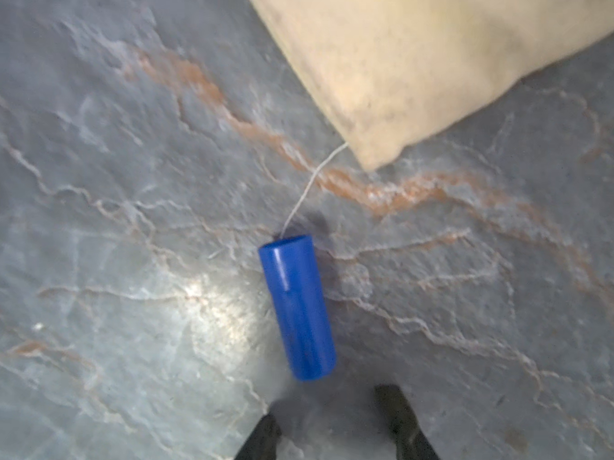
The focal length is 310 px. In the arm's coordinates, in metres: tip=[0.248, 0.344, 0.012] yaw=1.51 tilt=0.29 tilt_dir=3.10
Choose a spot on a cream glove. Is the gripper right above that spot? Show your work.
Cream glove: at (413, 56)
Where the gripper would land: (332, 427)
Offset right in the picture ~ 0.018 m
Offset up in the picture ~ 0.094 m
Picture right, in the arm's axes = (cos(yaw), sin(yaw)) = (cos(1.51), sin(1.51)) = (0.061, 0.998)
Picture up, in the arm's axes = (-sin(yaw), cos(yaw)) = (-0.998, 0.061)
Move = offset right * picture right + offset up * picture up = 0.018 * (0.061, 0.998) + 0.094 * (-0.998, 0.061) = (-0.093, 0.024) m
New position = tip + move = (0.248, 0.344) + (-0.093, 0.024) = (0.155, 0.368) m
Distance to move = sqrt((-0.093)**2 + 0.024**2) = 0.096 m
Lined up (within 0.02 m)? 0.096 >= 0.02, so no
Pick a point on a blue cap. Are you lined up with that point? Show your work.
Blue cap: at (297, 308)
Where the gripper would land: (332, 427)
Offset right in the picture ~ -0.008 m
Offset up in the picture ~ 0.041 m
Picture right, in the arm's axes = (cos(yaw), sin(yaw)) = (cos(1.51), sin(1.51)) = (0.061, 0.998)
Picture up, in the arm's axes = (-sin(yaw), cos(yaw)) = (-0.998, 0.061)
Move = offset right * picture right + offset up * picture up = -0.008 * (0.061, 0.998) + 0.041 * (-0.998, 0.061) = (-0.041, -0.005) m
New position = tip + move = (0.248, 0.344) + (-0.041, -0.005) = (0.207, 0.339) m
Distance to move = sqrt((-0.041)**2 + (-0.005)**2) = 0.041 m
Lined up (within 0.02 m)? 0.041 >= 0.02, so no
